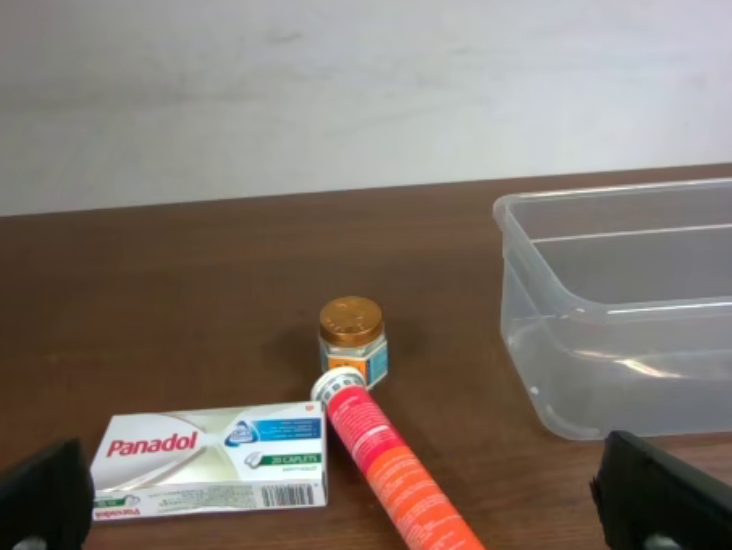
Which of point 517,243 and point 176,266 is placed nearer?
point 517,243

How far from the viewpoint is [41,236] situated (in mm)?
560

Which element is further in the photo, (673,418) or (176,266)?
(176,266)

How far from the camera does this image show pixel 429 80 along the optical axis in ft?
1.87

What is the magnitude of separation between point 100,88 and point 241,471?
47.3 cm

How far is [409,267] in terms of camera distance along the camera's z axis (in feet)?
1.54

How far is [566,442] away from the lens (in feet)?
0.99

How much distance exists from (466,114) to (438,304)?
0.27 m

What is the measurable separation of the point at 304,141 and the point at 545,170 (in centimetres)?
28.8

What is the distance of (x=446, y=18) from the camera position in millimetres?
541

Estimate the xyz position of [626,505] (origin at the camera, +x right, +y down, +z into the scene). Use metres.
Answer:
(0.043, 0.038, 0.087)

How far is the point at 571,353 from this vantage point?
25.4cm

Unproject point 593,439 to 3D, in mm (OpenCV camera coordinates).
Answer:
(129, 93, 300)

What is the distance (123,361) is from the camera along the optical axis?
0.38 meters

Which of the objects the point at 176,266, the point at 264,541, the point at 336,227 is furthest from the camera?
the point at 336,227

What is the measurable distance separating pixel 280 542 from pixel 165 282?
28.5cm

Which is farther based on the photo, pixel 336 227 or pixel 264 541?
pixel 336 227

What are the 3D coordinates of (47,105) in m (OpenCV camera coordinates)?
(-0.346, -0.184, 0.556)

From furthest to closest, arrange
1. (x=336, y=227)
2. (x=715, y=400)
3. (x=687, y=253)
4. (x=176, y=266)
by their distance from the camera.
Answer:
(x=336, y=227)
(x=176, y=266)
(x=687, y=253)
(x=715, y=400)

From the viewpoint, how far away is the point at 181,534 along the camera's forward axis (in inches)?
10.13

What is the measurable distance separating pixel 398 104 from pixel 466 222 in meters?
0.15

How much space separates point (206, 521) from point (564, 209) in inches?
11.17

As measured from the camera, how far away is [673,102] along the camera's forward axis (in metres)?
0.60
